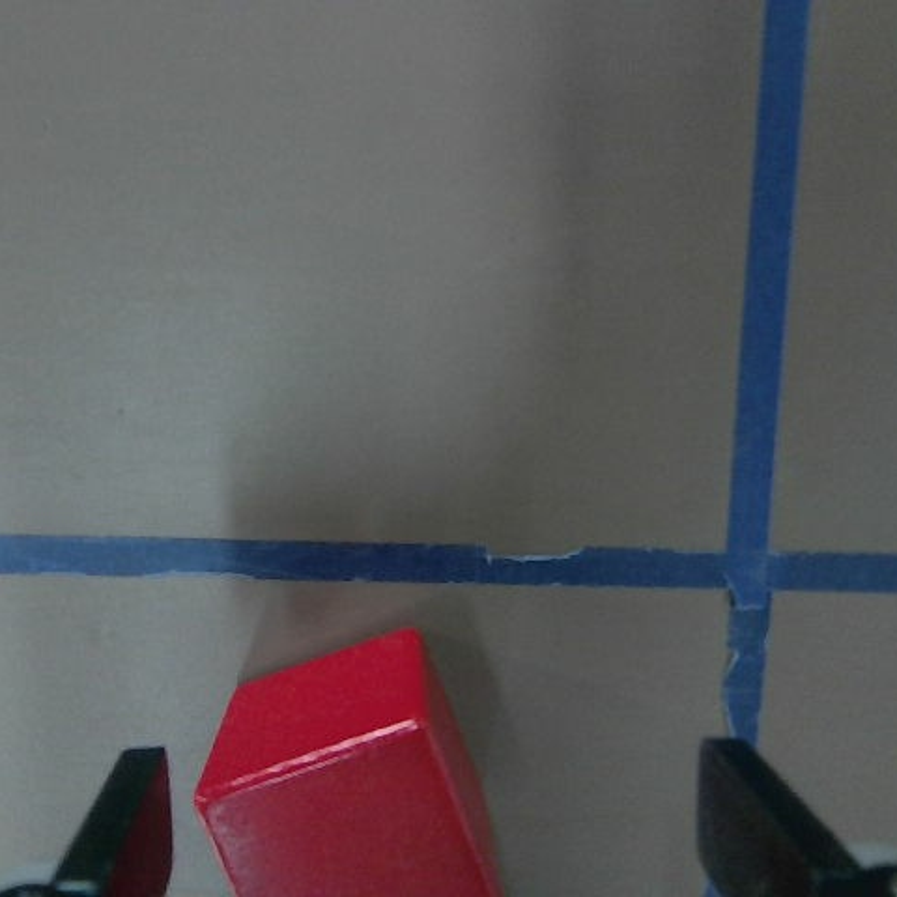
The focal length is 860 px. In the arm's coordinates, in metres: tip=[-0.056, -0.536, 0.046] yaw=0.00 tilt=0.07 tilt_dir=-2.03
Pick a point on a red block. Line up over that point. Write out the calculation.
Red block: pixel (341, 785)
Spot straight below the gripper: (424, 736)
Offset right in the picture ~ -0.016 m
Offset up in the picture ~ -0.010 m
Picture right, in the arm's axes = (cos(yaw), sin(yaw)) = (cos(0.00), sin(0.00)) = (1.000, 0.000)
Picture up, in the arm's axes = (-sin(yaw), cos(yaw)) = (0.000, 1.000)
Move = offset right * picture right + offset up * picture up = -0.016 * (1.000, 0.000) + (-0.010) * (0.000, 1.000) = (-0.016, -0.010) m
New position = tip + move = (-0.056, -0.536) + (-0.016, -0.010) = (-0.072, -0.546) m
Length of the move = sqrt((-0.016)**2 + (-0.010)**2) = 0.019 m
Lined up already (within 0.02 m)? 0.019 < 0.02, so yes
